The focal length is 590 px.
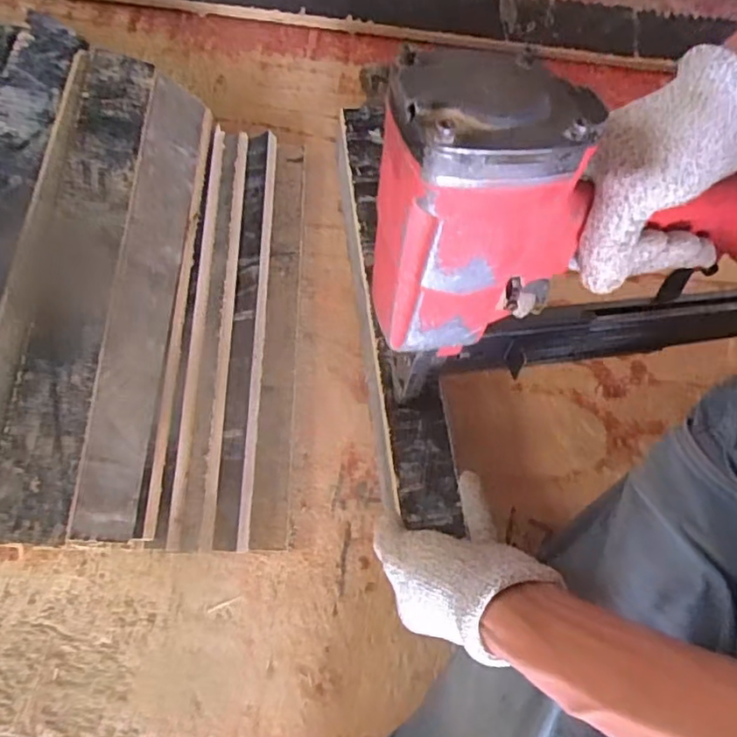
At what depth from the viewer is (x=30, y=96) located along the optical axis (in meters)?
0.44

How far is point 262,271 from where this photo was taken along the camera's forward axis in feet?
1.72

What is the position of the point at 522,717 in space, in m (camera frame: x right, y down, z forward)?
(0.097, 0.220, 0.372)

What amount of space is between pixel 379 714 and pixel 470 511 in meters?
0.17

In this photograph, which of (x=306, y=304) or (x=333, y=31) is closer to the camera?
(x=306, y=304)

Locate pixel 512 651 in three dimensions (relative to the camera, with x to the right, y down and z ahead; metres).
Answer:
(0.076, 0.149, 0.309)

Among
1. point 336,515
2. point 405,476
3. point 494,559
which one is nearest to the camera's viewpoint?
point 494,559

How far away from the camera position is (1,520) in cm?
36.3

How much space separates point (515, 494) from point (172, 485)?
27.8 cm

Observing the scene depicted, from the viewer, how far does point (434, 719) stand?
0.39 meters

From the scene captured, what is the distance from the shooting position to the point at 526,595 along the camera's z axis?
1.079ft

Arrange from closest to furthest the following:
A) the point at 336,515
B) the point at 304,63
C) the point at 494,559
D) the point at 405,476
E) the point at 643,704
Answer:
the point at 643,704 < the point at 494,559 < the point at 405,476 < the point at 336,515 < the point at 304,63

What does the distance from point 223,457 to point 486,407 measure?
22.8cm

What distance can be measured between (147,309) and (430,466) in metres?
0.24

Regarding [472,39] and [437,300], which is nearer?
[437,300]

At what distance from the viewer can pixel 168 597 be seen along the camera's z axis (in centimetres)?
46.4

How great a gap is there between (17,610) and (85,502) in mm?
142

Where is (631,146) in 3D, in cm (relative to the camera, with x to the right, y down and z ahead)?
(12.6, -10.6, 28.3)

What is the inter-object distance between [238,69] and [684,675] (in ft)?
2.04

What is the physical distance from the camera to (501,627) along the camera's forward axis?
31.7 cm

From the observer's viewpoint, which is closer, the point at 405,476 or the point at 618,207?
the point at 618,207

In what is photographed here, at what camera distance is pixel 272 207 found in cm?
54.1

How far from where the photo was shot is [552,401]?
20.55 inches
